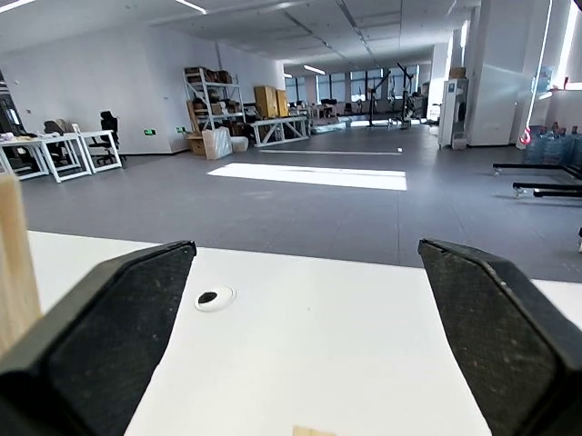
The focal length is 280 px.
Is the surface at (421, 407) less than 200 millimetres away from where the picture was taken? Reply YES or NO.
NO

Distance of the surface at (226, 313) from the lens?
~378 millimetres

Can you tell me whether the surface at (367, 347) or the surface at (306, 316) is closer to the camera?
the surface at (367, 347)

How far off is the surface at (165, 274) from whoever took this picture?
~84 millimetres

